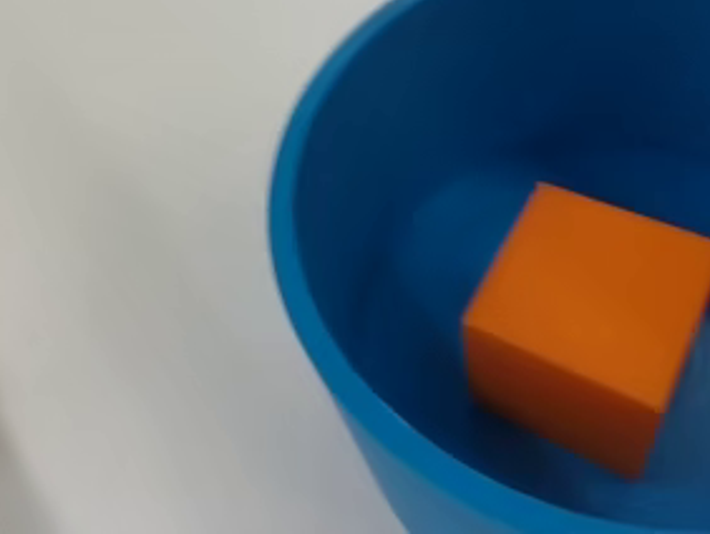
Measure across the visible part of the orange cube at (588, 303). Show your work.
Physical size ≈ 7.1 cm
Edge pixels: (537, 432), (626, 210)
Size in pixels = √((626 - 537)² + (432 - 210)²) = 239 px
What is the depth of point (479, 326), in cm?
20.3
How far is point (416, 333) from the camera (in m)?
0.253
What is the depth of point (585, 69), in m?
0.256
